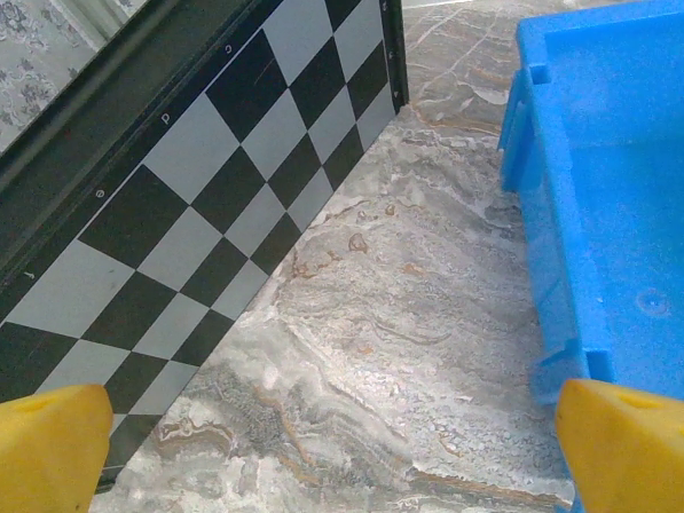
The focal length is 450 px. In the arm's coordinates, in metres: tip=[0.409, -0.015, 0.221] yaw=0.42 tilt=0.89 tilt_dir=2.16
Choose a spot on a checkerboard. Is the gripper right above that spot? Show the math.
Checkerboard: pixel (131, 307)
Spot straight below the gripper: (398, 432)
Error right in the image ≈ -0.121 m
Error up in the image ≈ 0.054 m
Image right, in the arm's axes = (cos(yaw), sin(yaw)) = (cos(0.42), sin(0.42)) = (0.913, 0.408)
Image up, in the arm's axes = (-sin(yaw), cos(yaw)) = (-0.408, 0.913)
Move = error right × image right + error up × image up = -0.121 × (0.913, 0.408) + 0.054 × (-0.408, 0.913) = (-0.133, 0.000) m
New position = tip + move = (0.409, -0.015) + (-0.133, 0.000) = (0.276, -0.015) m
Distance to move = √((-0.133)² + 0.000²) = 0.133 m
Lined up (within 0.02 m)? 0.133 ≥ 0.02, so no
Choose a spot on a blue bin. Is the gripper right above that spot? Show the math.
Blue bin: pixel (591, 140)
Spot straight below the gripper: (398, 432)
Error right in the image ≈ 0.141 m
Error up in the image ≈ 0.179 m
Image right, in the arm's axes = (cos(yaw), sin(yaw)) = (cos(0.42), sin(0.42)) = (0.913, 0.408)
Image up, in the arm's axes = (-sin(yaw), cos(yaw)) = (-0.408, 0.913)
Move = error right × image right + error up × image up = 0.141 × (0.913, 0.408) + 0.179 × (-0.408, 0.913) = (0.056, 0.221) m
New position = tip + move = (0.409, -0.015) + (0.056, 0.221) = (0.465, 0.206) m
Distance to move = √(0.056² + 0.221²) = 0.228 m
Lined up (within 0.02 m)? 0.228 ≥ 0.02, so no
